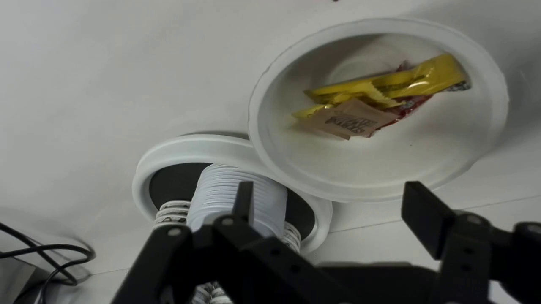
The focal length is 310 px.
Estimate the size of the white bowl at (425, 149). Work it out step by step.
Real size ≈ 14.6 cm
Opposite edges: (249, 133), (506, 85)
Apparent size = √((506 - 249)² + (133 - 85)²) = 261 px
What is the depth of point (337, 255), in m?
0.466
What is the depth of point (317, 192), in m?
0.252
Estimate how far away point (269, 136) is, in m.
0.214
